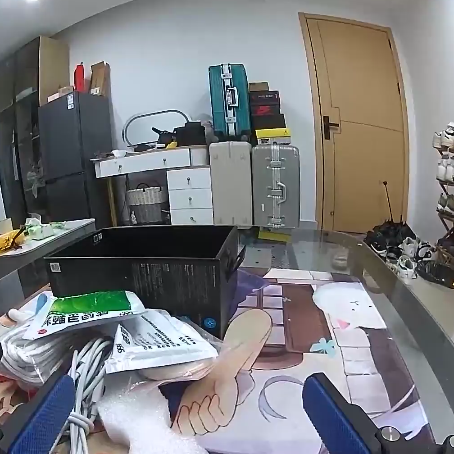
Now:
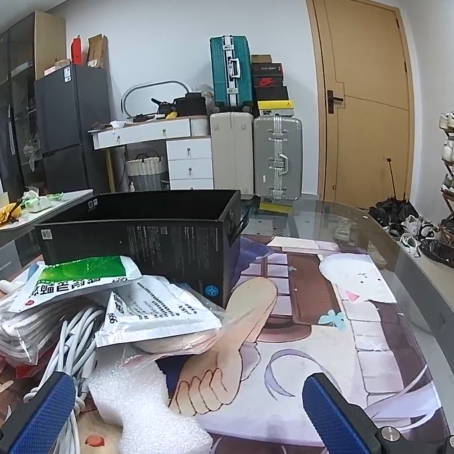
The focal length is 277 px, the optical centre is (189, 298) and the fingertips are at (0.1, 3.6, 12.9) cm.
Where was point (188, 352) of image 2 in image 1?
[188, 379]
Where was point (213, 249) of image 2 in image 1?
[211, 285]
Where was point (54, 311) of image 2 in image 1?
[65, 340]
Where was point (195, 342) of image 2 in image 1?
[194, 370]
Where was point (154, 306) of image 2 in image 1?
[157, 337]
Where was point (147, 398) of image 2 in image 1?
[151, 419]
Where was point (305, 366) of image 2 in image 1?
[296, 391]
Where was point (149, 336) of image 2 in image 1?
[153, 364]
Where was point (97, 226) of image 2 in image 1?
[103, 262]
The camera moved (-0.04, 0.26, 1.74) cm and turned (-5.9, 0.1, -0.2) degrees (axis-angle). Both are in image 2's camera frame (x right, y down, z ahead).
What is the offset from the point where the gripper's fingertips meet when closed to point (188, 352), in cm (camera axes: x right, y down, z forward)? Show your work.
In image 1: (188, 379)
Lens distortion: small
With the camera's turn undone = (188, 379) rotated by (5.9, -0.1, 0.2) degrees = (187, 349)
Disparity in y = 349 - 352 = -3 px, too small to triangulate
Estimated depth ≈ 14.2 cm
Right of the camera = (x - centre x) × depth / focal length = (188 - 189) × 14.2 / 277 = -0.1 cm
Down from the camera = (y - centre y) × depth / focal length = (352 - 298) × 14.2 / 277 = 2.8 cm
From the fingertips = (right, down, depth) - fingertips = (-0.1, 2.8, 14.2) - (0.1, 3.6, 12.9) = (-0.2, -0.8, 1.3) cm
Would closing now pinch that exact spot? maybe
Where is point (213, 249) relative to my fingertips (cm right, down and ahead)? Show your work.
In image 1: (211, 285)
Lens distortion: small
With the camera's turn undone = (211, 285) rotated by (5.9, -0.1, 0.2) degrees = (211, 256)
Disparity in y = 256 - 249 = 7 px, too small to triangulate
Estimated depth ≈ 19.4 cm
Right of the camera = (x - centre x) × depth / focal length = (213 - 189) × 19.4 / 277 = 1.7 cm
Down from the camera = (y - centre y) × depth / focal length = (249 - 298) × 19.4 / 277 = -3.4 cm
From the fingertips = (right, down, depth) - fingertips = (1.7, -3.4, 19.4) - (0.1, 3.6, 12.9) = (1.6, -7.0, 6.5) cm
Would closing now pinch that exact spot? no
